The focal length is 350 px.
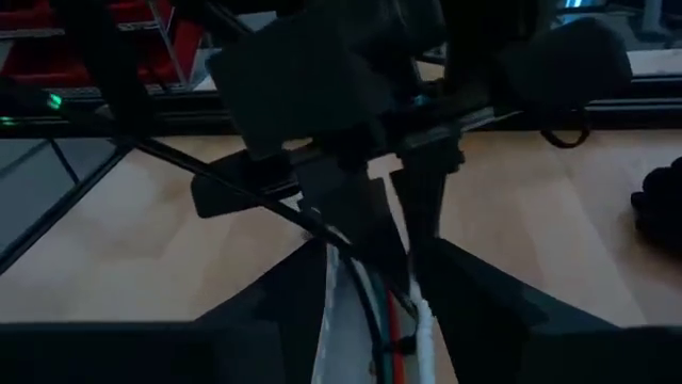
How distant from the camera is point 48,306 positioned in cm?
23.5

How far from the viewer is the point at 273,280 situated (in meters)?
0.075

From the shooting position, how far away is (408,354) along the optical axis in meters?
0.178

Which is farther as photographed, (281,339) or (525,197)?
(525,197)

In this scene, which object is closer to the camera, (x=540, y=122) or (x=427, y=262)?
(x=427, y=262)

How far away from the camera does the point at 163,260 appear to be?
0.254 meters

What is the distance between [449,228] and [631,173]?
15.8 cm

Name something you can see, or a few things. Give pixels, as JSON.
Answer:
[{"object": "channel", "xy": [372, 319]}]

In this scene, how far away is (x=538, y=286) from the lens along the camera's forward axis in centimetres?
20.5

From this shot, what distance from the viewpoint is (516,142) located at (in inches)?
12.45

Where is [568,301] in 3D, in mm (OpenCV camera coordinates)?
(127, 62, 196)

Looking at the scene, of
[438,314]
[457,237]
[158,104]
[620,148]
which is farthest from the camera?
[158,104]

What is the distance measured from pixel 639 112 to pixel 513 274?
0.217 metres

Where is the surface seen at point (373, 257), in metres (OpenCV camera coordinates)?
(0.013, 0.031, 0.165)

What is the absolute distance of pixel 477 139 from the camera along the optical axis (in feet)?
1.064

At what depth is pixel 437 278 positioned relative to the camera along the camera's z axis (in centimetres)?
9.4

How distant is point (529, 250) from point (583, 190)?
0.265 feet

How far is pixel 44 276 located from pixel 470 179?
1.108ft
